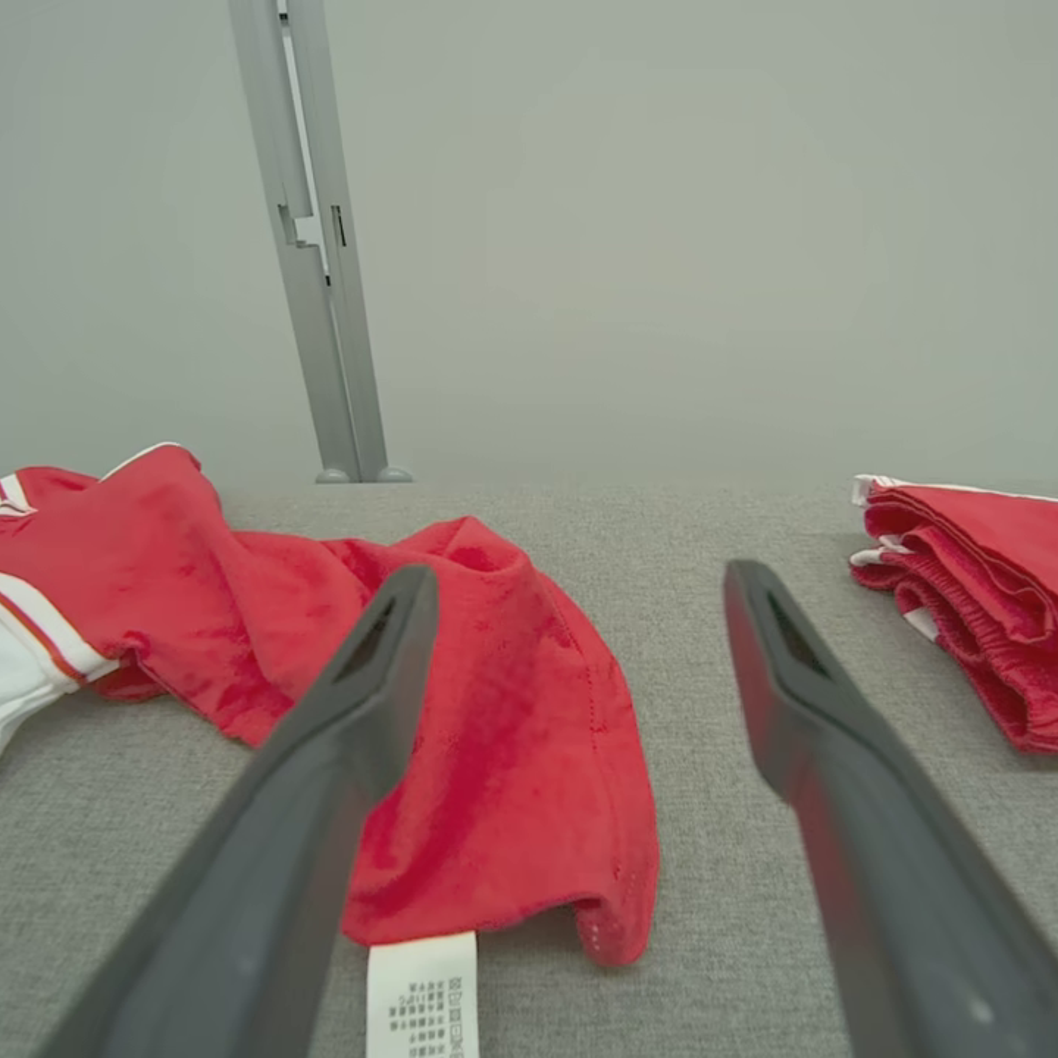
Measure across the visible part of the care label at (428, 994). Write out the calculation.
Actual size ≈ 2.5 cm
Edges: (368, 994), (473, 994)
Apparent size = 473 − 368 = 105 px
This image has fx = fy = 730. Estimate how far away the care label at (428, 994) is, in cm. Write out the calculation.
Distance from the camera = focal length × actual size / apparent size = 730 × 2.5 / 105 = 17.4 cm
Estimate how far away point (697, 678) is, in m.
0.285
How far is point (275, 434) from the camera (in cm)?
77.8
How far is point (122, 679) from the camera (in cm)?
27.7
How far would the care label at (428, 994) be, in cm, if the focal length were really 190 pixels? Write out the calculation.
Distance from the camera = focal length × actual size / apparent size = 190 × 2.5 / 105 = 4.5 cm
